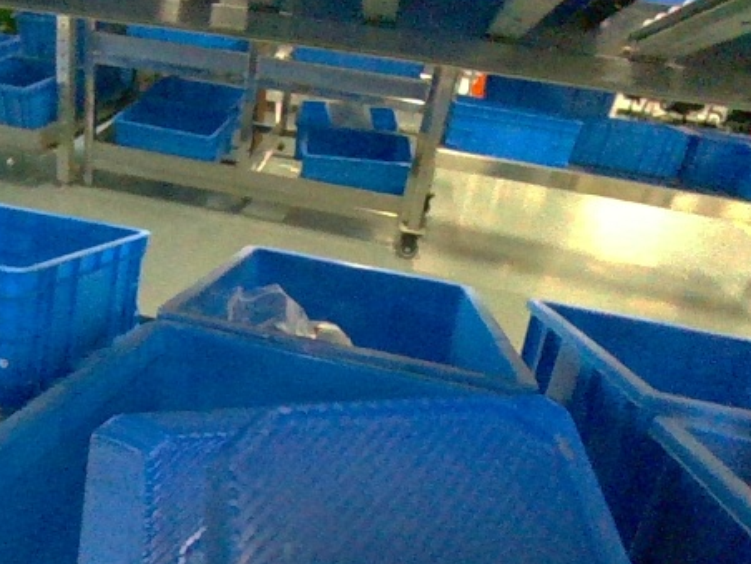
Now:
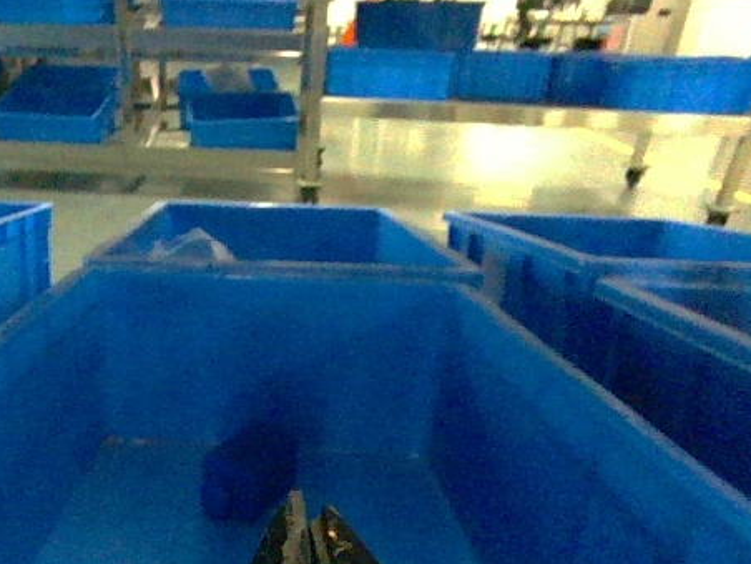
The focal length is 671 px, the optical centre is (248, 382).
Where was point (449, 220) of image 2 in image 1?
[533, 310]
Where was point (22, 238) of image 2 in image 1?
[115, 264]
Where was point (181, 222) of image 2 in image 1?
[267, 269]
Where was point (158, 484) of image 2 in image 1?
hidden
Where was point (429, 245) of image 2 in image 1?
[498, 344]
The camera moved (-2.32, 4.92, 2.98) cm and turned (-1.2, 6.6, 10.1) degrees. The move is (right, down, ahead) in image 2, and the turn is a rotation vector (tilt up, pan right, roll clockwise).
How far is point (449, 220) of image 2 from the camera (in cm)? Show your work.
Same point in image 1: (533, 310)
Lens distortion: small
With the camera's turn undone = (533, 310) rotated by (1.2, -6.6, -10.1) degrees = (429, 258)
Parallax in y = 258 - 220 = 38 px
Pixels from centre = 258 - 382 = -124 px
Depth = (focal length · move down - pixels from centre · move ahead) / parallax = (671 · 4.92 - (-124) · 2.98) / 38 = (3301.32 - (-369.52)) / 38 = 3670.84 / 38 = 96.6 cm
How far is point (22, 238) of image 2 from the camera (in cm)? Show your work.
Same point in image 1: (115, 264)
Lens distortion: small
With the camera's turn undone = (115, 264) rotated by (1.2, -6.6, -10.1) degrees = (11, 279)
Parallax in y = 279 - 238 = 41 px
Pixels from centre = 279 - 382 = -103 px
Depth = (focal length · move down - pixels from centre · move ahead) / parallax = (671 · 4.92 - (-103) · 2.98) / 41 = (3301.32 - (-306.94)) / 41 = 3608.26 / 41 = 88.0 cm
